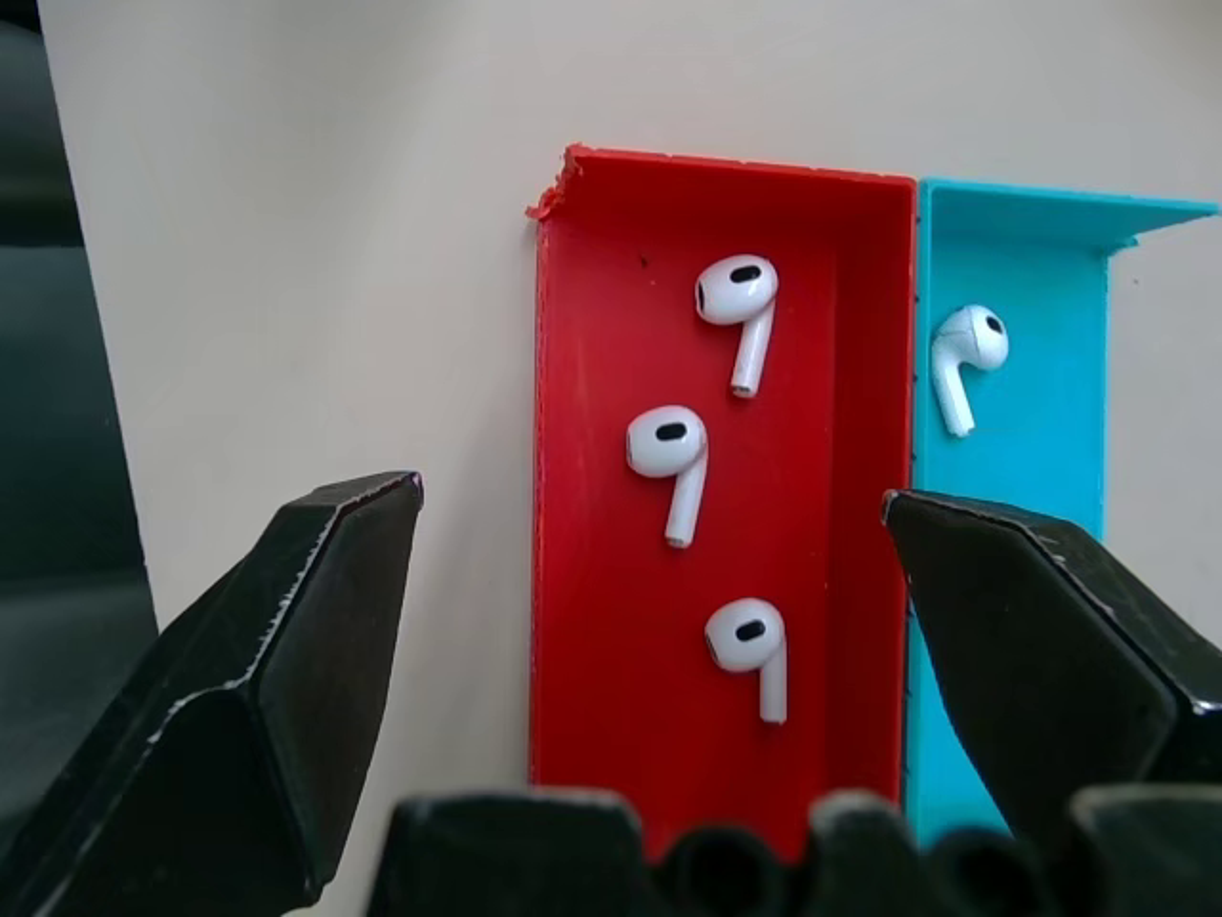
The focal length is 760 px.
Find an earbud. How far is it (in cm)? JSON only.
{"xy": [745, 631], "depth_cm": 17.2}
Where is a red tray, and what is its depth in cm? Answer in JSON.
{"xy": [638, 717], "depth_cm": 17.4}
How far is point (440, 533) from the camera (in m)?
0.169
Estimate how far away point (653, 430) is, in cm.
16.6
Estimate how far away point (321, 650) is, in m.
0.067
